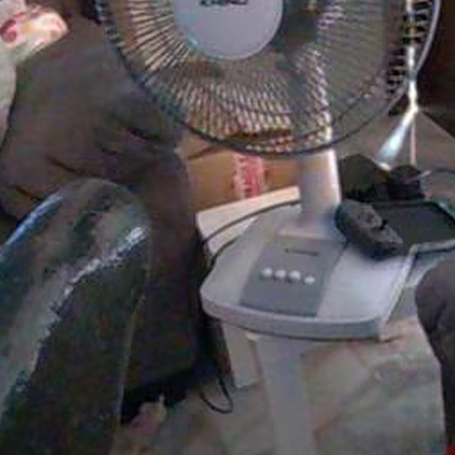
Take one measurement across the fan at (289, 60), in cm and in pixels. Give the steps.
Actual span ≈ 31.0 cm
Edge pixels: (122, 60), (421, 60)
Apparent span = 421 - 122 = 299 px
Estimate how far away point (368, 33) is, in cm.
67.7
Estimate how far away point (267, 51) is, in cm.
69.6
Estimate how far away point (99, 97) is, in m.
0.98
